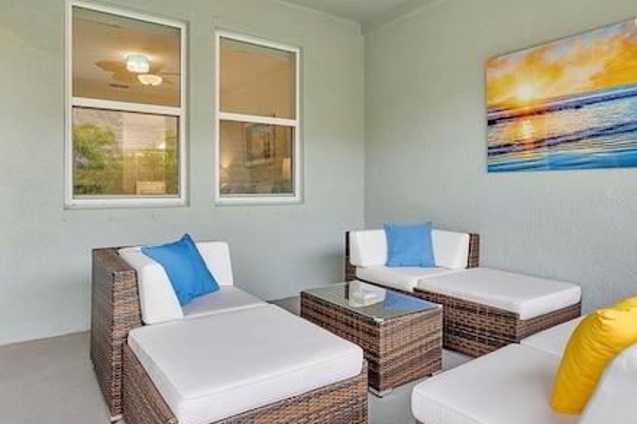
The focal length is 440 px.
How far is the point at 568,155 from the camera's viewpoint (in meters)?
3.03

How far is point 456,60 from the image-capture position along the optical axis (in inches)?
148

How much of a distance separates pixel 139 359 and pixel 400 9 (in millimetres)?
3842

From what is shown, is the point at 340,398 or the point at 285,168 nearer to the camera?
the point at 340,398

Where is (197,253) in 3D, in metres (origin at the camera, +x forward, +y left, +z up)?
(2.70, 0.74, -0.25)

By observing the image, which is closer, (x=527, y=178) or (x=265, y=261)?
(x=527, y=178)

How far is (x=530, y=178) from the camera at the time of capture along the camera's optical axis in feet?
10.7

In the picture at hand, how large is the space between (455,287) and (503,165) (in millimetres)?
1152

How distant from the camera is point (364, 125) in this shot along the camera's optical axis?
4868mm

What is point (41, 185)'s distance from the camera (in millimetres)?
3169

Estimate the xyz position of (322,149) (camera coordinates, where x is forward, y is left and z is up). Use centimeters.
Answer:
(457, -4, 66)

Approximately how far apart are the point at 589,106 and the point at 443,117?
1251 mm

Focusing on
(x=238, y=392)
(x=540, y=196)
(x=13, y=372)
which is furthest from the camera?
(x=540, y=196)

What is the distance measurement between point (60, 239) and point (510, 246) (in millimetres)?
3411

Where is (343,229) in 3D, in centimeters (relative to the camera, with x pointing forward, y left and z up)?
(478, -28, -18)

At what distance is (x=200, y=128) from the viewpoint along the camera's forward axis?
3803 millimetres

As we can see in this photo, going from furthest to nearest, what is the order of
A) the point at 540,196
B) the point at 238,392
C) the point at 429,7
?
the point at 429,7
the point at 540,196
the point at 238,392

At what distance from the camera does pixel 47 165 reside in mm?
3180

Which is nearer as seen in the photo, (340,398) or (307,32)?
(340,398)

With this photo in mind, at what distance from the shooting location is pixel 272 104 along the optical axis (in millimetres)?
4342

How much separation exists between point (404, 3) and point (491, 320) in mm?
3066

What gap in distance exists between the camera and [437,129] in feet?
13.1

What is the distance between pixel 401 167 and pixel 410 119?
0.48 m
